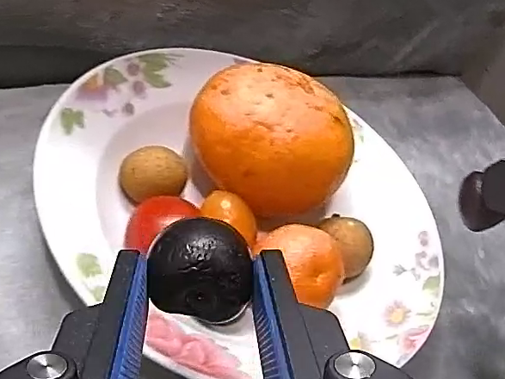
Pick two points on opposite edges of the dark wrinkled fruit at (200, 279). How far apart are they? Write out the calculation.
Physical span ≈ 2.5 cm
Opposite edges: (200, 217), (200, 319)
Span in the image = 319 − 217 = 102 px
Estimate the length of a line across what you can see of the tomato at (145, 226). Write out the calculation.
Physical span ≈ 2.7 cm
Opposite edges: (123, 244), (182, 198)
Span in the image = √((182 − 123)² + (244 − 198)²) = 75 px
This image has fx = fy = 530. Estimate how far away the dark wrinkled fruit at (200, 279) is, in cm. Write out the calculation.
Distance = focal length × physical span / span in the image = 530 × 2.5 / 102 = 13.0 cm
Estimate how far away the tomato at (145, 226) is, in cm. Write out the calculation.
Distance = focal length × physical span / span in the image = 530 × 2.7 / 75 = 19.1 cm
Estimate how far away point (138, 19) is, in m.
0.256
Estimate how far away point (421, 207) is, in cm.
24.1
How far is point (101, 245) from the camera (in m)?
0.184
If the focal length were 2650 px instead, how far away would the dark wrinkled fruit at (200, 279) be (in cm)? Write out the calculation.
Distance = focal length × physical span / span in the image = 2650 × 2.5 / 102 = 65.0 cm
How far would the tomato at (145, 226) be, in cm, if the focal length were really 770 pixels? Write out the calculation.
Distance = focal length × physical span / span in the image = 770 × 2.7 / 75 = 27.7 cm
